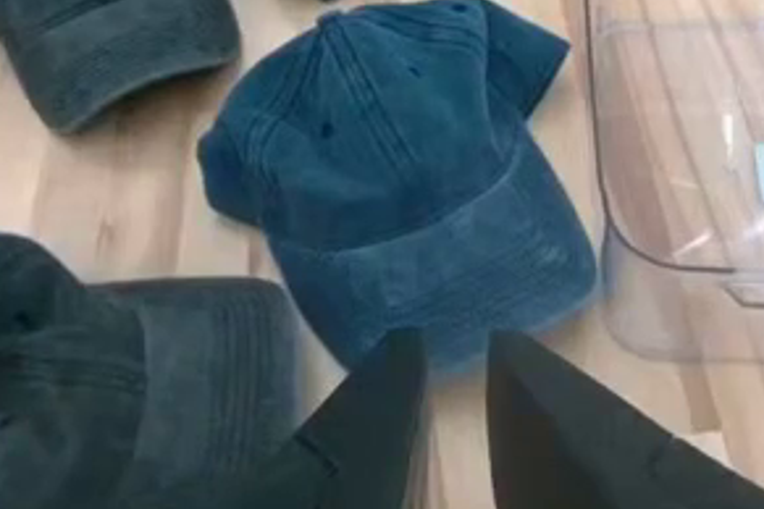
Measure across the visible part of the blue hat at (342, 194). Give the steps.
Physical size ≈ 18.5 cm
Edges: (220, 210), (550, 167)
Size in the image = √((550 - 220)² + (210 - 167)²) = 333 px
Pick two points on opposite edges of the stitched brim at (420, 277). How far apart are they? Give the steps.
Physical size ≈ 14.6 cm
Edges: (315, 329), (569, 204)
Size in the image = √((569 - 315)² + (329 - 204)²) = 283 px
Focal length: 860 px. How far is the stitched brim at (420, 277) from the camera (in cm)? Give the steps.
Depth = focal length · physical size / size in the image = 860 · 14.6 / 283 = 44.4 cm
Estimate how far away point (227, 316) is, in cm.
42.8
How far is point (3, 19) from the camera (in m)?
0.573
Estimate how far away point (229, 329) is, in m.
0.422
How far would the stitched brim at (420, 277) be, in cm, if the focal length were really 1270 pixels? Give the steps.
Depth = focal length · physical size / size in the image = 1270 · 14.6 / 283 = 65.5 cm
